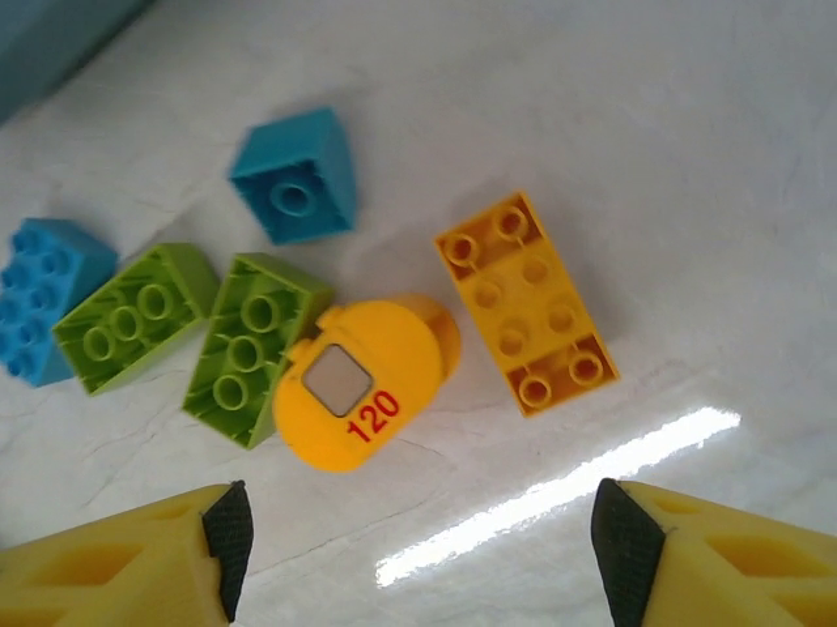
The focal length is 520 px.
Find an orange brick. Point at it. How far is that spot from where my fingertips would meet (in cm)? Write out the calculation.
Where the fingertips would meet: pixel (420, 508), depth ≈ 9.3 cm
Orange brick: pixel (523, 301), depth ≈ 15.3 cm
Forward = object depth − fingertip depth = 15.3 − 9.3 = 6.0 cm
Right of the fingertips ≈ 3.2 cm
Down from the fingertips ≈ -3.9 cm
Distance = √(forward² + right² + down²) = √(6.0² + 3.2² + (-3.9)²) = 7.8 cm
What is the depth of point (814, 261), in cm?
15.0
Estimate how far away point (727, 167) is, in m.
0.152
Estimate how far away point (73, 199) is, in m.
0.215
